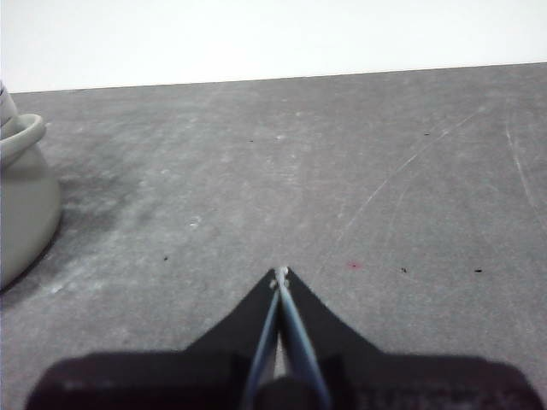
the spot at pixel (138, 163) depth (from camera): 0.489m
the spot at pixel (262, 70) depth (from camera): 0.748m
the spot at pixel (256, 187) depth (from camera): 0.413m
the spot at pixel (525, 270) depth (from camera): 0.280m
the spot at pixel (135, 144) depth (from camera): 0.540m
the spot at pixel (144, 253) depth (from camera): 0.339m
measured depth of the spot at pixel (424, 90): 0.613m
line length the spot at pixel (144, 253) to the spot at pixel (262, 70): 0.515m
